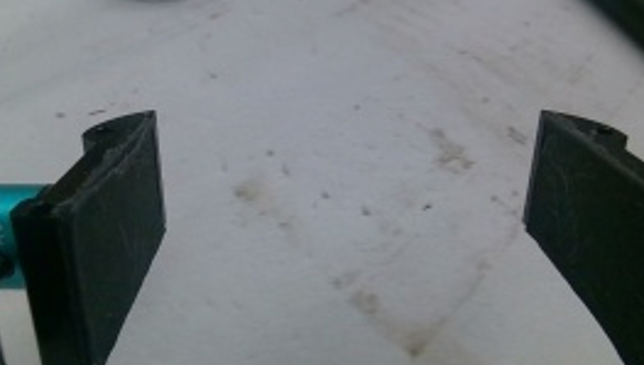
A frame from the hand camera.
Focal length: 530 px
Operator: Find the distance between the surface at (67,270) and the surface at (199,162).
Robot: approximately 11.7 cm
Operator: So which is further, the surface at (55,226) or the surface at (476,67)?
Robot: the surface at (476,67)
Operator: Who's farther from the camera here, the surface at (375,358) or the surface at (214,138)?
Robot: the surface at (214,138)
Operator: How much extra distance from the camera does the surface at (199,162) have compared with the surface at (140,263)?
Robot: approximately 9.5 cm
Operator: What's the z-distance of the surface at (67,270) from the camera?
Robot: approximately 6.5 cm
